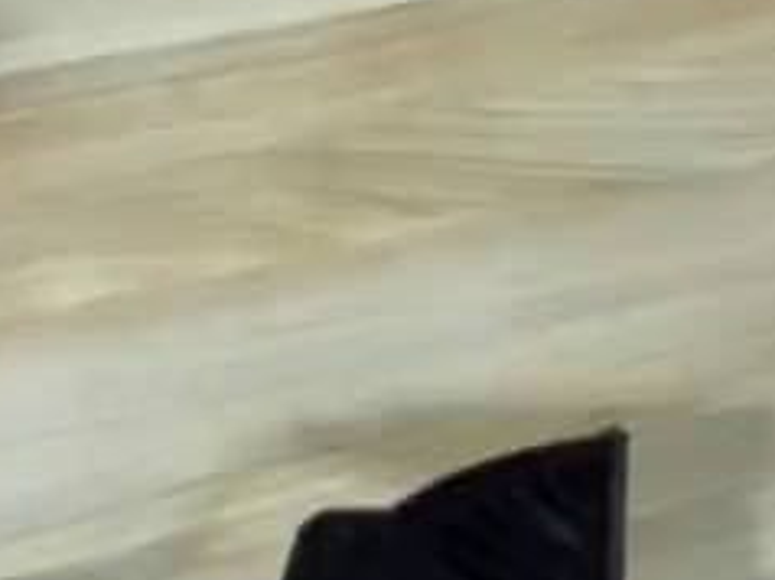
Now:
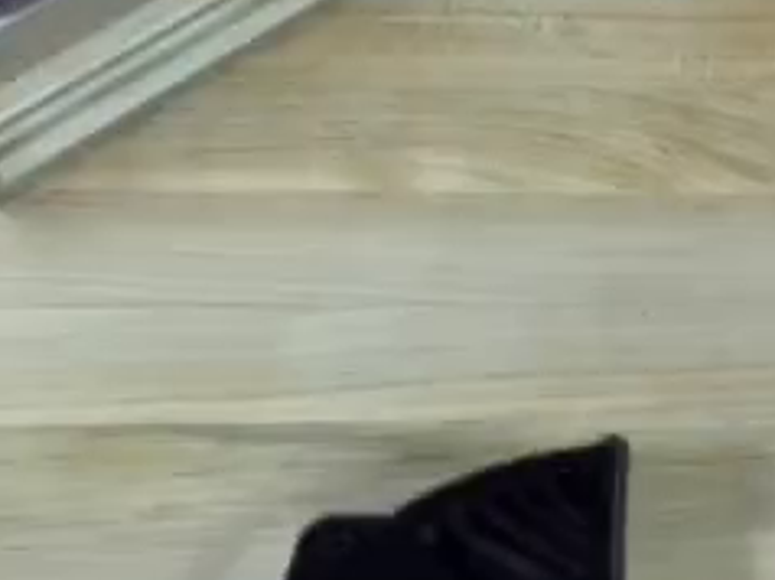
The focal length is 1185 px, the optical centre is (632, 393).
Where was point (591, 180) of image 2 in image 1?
[240, 255]
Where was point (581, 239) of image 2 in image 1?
[241, 321]
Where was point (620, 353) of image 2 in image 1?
[308, 435]
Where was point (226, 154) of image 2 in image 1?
out of view
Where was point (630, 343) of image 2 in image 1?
[317, 422]
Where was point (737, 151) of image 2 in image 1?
[395, 188]
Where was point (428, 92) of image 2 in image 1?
[39, 196]
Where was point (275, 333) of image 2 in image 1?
out of view
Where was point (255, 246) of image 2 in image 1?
out of view
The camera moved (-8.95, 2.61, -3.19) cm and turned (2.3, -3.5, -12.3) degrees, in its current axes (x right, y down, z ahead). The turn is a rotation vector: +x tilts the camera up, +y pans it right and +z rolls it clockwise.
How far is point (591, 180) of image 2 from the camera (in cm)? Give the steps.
Match in image 1: (240, 255)
Lens distortion: small
Without the rotation = (240, 255) rotated by (-2.3, 3.5, 12.3) degrees = (352, 234)
Shift in x = 352 - 591 = -239 px
Pixels from centre = 352 - 632 = -280 px
Depth = (focal length * move right - pixels from centre * move ahead) / shift = (1185 * (-8.95) - (-280) * (-3.19)) / (-239) = (-10605.75 - 893.2) / (-239) = -11498.95 / (-239) = 48.1 cm
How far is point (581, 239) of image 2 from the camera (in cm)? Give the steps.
Match in image 1: (241, 321)
Lens distortion: small
Without the rotation = (241, 321) rotated by (-2.3, 3.5, 12.3) degrees = (339, 297)
Shift in x = 339 - 581 = -242 px
Pixels from centre = 339 - 632 = -293 px
Depth = (focal length * move right - pixels from centre * move ahead) / shift = (1185 * (-8.95) - (-293) * (-3.19)) / (-242) = (-10605.75 - 934.67) / (-242) = -11540.42 / (-242) = 47.7 cm
